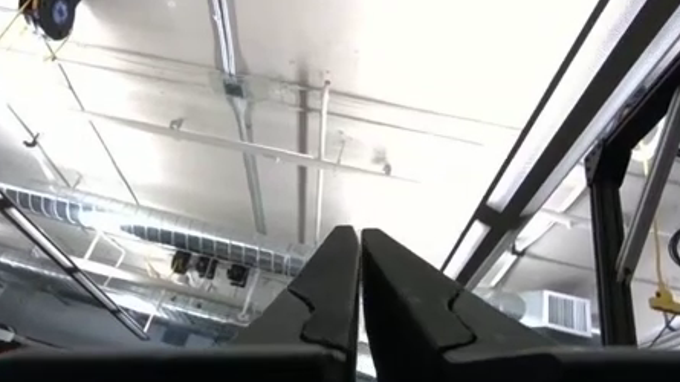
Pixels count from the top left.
- depth to the point at x=382, y=115 (meters): 2.76
- closest to lens, the point at x=576, y=245 or the point at x=500, y=95: point at x=500, y=95
- Euclidean distance the point at x=671, y=3 to the point at x=150, y=266 (meters): 4.93
- the point at x=150, y=266 depth value (meters): 5.05
- the point at x=402, y=61 depth value (meters): 2.42
- sensor-to-point at x=671, y=3 distance (meters): 1.10
- the point at x=500, y=95 / the point at x=382, y=115 distance (meters): 0.63
